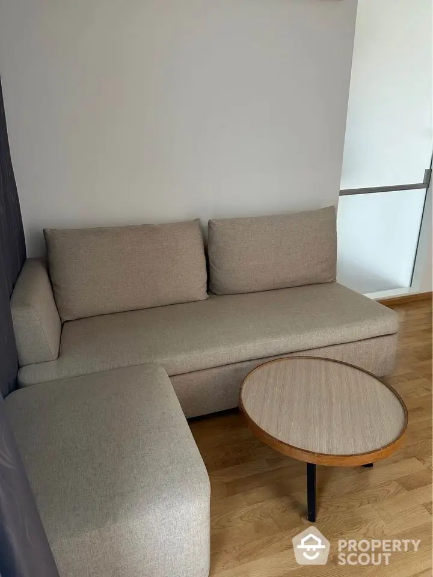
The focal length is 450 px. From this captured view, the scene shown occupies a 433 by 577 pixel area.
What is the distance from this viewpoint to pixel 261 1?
7.41 ft

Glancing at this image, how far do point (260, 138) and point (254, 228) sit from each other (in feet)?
1.73

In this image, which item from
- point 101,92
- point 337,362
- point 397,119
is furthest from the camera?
point 397,119

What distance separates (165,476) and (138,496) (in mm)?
86

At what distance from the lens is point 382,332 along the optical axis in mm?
2154

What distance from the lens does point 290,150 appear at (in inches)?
101

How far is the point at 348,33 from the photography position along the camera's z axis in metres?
2.45

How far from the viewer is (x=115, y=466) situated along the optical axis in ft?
4.03

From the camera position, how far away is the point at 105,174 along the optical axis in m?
2.28

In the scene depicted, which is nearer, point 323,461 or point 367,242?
point 323,461

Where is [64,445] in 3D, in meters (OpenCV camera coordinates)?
(-0.44, 0.46, 1.30)

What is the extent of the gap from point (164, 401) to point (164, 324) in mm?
568

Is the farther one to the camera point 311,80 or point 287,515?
point 311,80

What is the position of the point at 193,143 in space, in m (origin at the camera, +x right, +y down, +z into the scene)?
(-0.12, -0.76, 2.37)

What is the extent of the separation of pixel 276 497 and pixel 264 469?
0.14 meters

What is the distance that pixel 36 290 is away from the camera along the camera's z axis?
6.05 feet

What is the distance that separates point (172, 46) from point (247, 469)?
196cm

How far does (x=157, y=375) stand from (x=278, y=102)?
166 cm

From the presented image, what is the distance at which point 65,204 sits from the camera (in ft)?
7.41

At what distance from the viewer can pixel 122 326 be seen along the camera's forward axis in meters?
2.02

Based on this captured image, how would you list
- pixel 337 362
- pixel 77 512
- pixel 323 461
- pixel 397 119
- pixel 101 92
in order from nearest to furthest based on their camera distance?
pixel 77 512 → pixel 323 461 → pixel 337 362 → pixel 101 92 → pixel 397 119

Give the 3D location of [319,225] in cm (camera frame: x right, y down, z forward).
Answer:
(57, -35, 250)

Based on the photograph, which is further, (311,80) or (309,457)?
(311,80)
